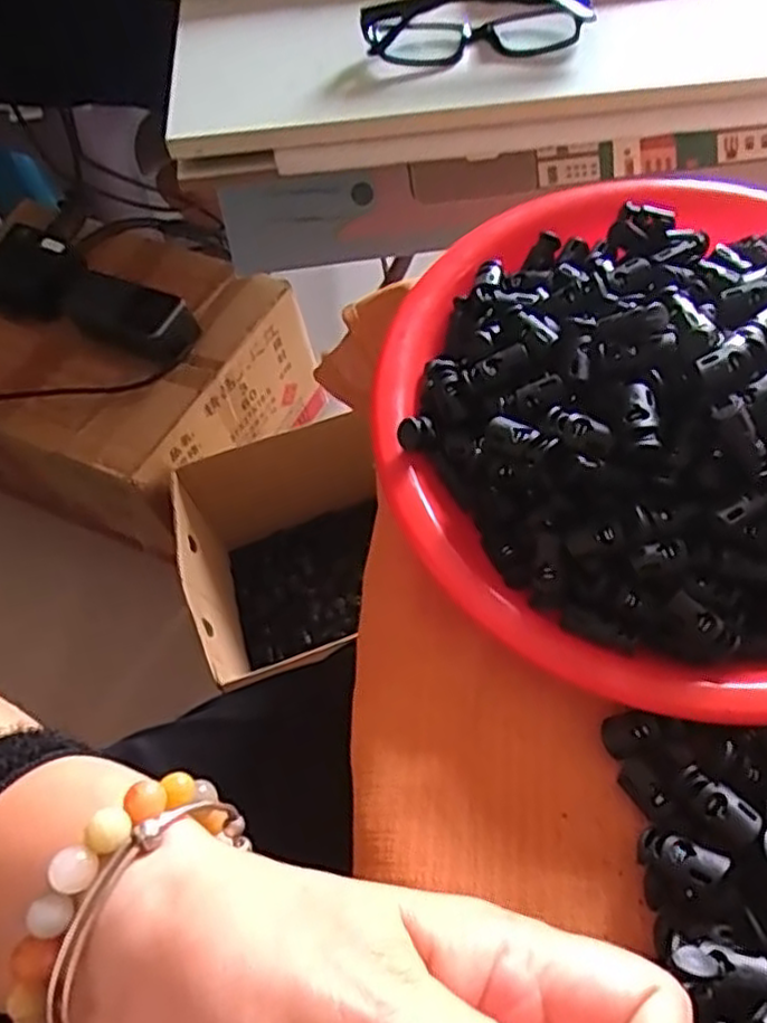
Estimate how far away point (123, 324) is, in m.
0.751
